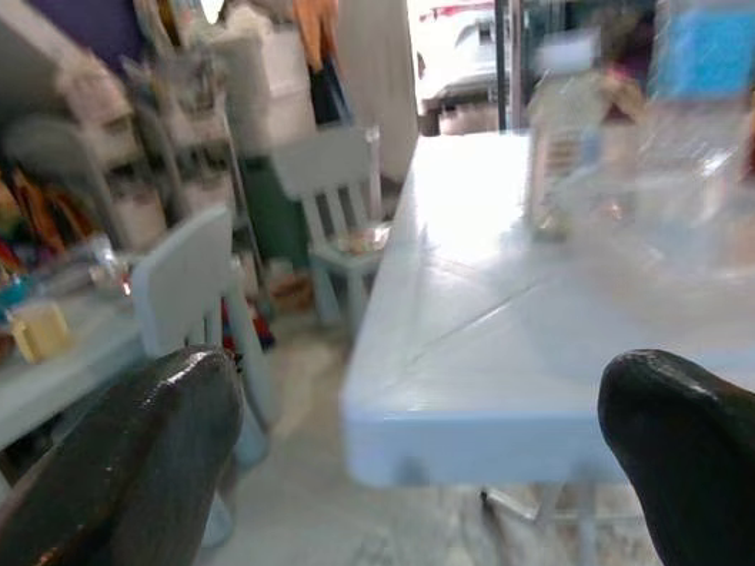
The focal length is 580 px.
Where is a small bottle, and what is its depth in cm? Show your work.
Position in the image: (570, 107)
Edge pixels: (532, 133), (600, 135)
Size in pixels = sqrt((600 - 532)^2 + (135 - 133)^2) = 68 px
Actual size ≈ 4.8 cm
Distance = focal length * actual size / size in pixels = 580 * 4.8 / 68 = 40.9 cm
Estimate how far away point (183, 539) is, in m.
0.079
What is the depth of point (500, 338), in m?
0.321
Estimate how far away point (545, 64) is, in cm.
40.9
